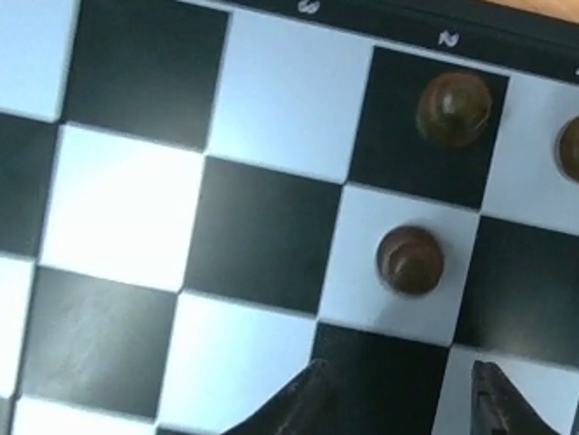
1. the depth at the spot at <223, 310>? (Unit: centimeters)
I'd say 17.5 centimetres.
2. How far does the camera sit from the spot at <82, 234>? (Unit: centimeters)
Roughly 17.8 centimetres.
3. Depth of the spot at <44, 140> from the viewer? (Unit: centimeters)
I'd estimate 17.9 centimetres.
